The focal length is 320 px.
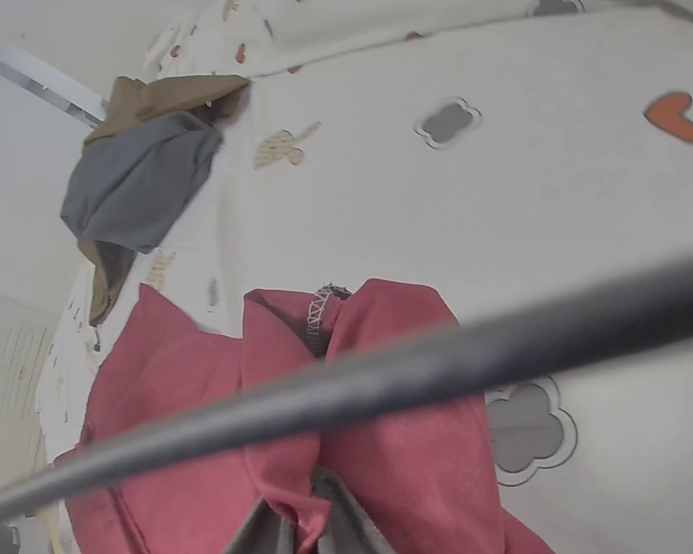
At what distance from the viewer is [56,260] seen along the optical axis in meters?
1.999

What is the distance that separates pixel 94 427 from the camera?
12.81 inches

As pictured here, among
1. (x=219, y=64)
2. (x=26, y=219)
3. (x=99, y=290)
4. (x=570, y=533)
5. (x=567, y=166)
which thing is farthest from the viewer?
(x=26, y=219)

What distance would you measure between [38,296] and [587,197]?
3.135 metres

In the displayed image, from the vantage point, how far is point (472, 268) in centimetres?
16.5

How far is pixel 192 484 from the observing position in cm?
19.9

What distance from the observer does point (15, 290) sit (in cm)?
173.5

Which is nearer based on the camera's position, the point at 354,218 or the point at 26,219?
the point at 354,218

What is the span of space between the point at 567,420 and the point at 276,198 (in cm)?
27.7

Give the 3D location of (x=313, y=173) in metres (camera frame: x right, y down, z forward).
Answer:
(-0.028, -0.092, 0.279)

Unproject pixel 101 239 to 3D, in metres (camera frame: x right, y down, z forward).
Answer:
(-0.383, -0.069, 0.418)

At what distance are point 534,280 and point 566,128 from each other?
0.330ft

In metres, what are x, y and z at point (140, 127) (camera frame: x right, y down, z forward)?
(-0.283, -0.220, 0.378)

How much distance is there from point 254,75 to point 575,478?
0.628 metres

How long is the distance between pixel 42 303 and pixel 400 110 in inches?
119.02

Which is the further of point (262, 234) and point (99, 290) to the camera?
point (99, 290)

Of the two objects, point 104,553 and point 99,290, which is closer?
point 104,553

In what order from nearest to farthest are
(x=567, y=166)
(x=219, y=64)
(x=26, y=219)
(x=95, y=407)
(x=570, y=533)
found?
(x=570, y=533) → (x=567, y=166) → (x=95, y=407) → (x=219, y=64) → (x=26, y=219)

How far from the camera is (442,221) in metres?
0.188

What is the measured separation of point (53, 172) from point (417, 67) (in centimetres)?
305.3

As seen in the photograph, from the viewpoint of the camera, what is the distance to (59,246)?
2014 millimetres

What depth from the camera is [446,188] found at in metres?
0.195

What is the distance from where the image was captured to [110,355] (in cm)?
38.2
